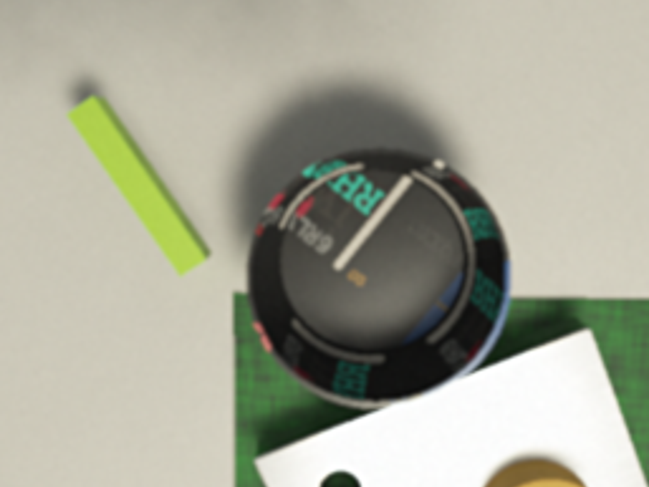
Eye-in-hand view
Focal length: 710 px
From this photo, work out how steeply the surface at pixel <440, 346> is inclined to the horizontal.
73 deg.

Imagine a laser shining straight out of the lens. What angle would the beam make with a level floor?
80 deg.

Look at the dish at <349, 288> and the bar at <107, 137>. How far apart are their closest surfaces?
0.018 m.

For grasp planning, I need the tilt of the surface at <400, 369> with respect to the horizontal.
74 deg.

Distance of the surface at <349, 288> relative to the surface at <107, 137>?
0.096 m.

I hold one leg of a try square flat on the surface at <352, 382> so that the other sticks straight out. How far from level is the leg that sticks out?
10 deg.

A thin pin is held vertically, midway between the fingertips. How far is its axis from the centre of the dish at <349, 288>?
0.033 m.

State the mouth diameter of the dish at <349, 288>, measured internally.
0.078 m.

